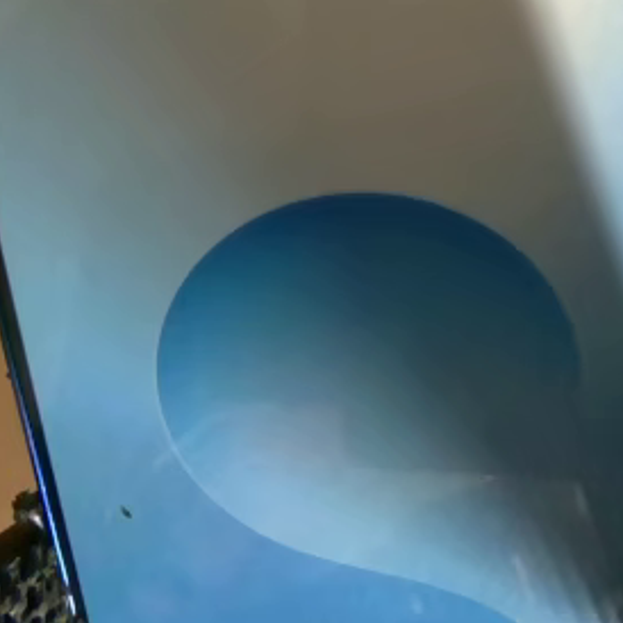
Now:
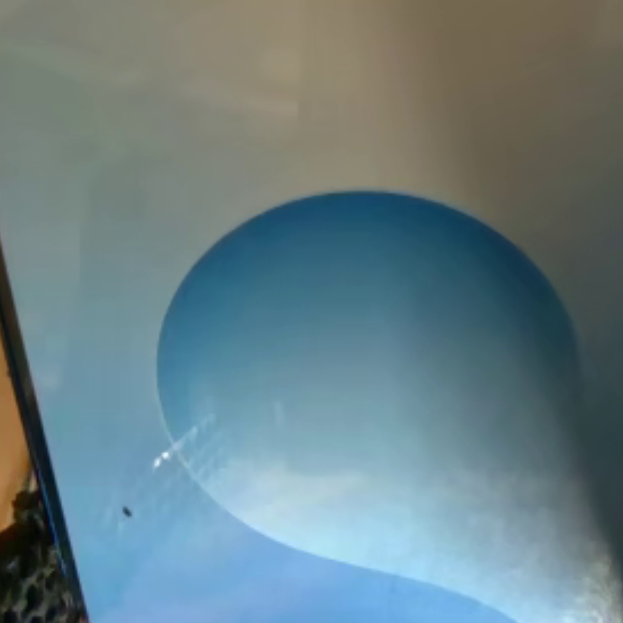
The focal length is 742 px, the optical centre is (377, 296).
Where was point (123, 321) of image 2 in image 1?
moved
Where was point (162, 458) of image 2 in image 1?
moved
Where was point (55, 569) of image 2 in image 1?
on the gripper
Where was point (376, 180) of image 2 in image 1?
moved
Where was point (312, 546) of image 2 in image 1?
moved
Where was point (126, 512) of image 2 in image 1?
moved
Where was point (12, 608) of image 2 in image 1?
on the gripper
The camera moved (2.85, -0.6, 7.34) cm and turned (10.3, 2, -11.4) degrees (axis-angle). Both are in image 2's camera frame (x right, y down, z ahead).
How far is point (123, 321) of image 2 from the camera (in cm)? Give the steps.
Match in image 1: it moved, so can't triangulate
Depth by eye: about 7.4 cm
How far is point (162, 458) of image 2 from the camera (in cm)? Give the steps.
Match in image 1: it moved, so can't triangulate
Depth by eye: about 8.0 cm
